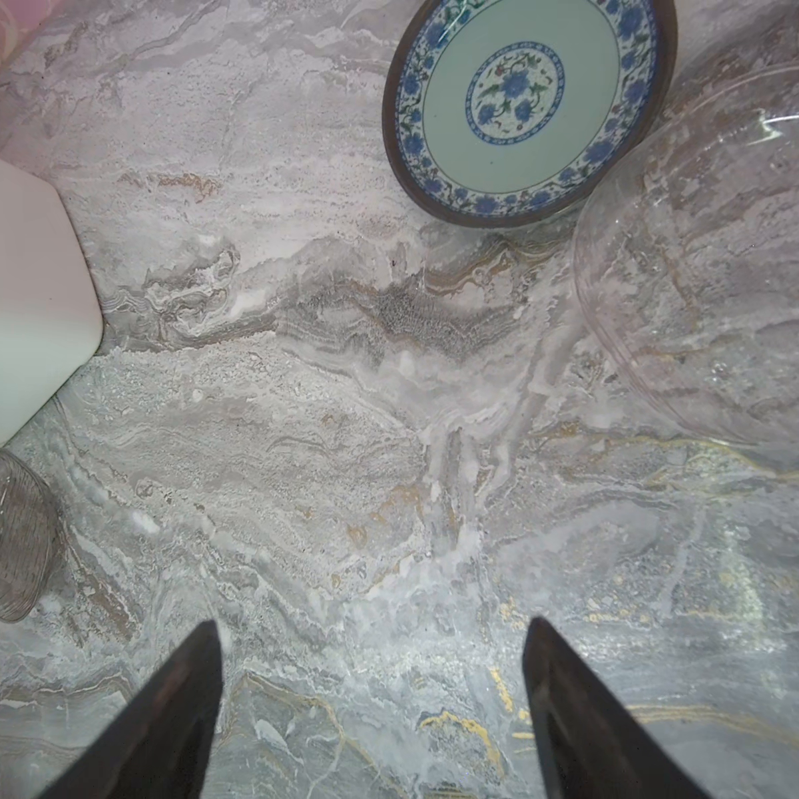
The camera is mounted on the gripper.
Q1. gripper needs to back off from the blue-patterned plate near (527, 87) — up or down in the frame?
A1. Down

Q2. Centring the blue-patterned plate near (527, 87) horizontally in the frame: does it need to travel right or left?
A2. Left

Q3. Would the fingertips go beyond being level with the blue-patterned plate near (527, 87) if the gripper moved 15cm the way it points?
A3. No

